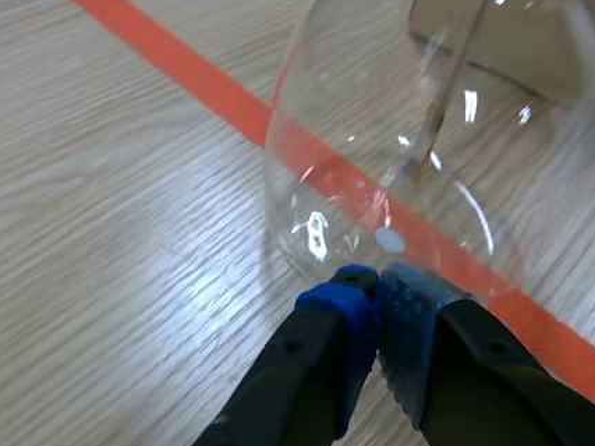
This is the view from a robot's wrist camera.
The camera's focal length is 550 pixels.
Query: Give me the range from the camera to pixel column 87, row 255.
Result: 17.8 cm.
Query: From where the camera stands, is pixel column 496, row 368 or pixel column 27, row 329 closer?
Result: Pixel column 496, row 368.
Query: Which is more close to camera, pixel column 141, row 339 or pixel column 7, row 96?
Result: Pixel column 141, row 339.
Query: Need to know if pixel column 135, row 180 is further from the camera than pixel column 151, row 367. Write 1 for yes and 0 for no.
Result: 1
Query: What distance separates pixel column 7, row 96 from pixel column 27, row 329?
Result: 10.2 cm.
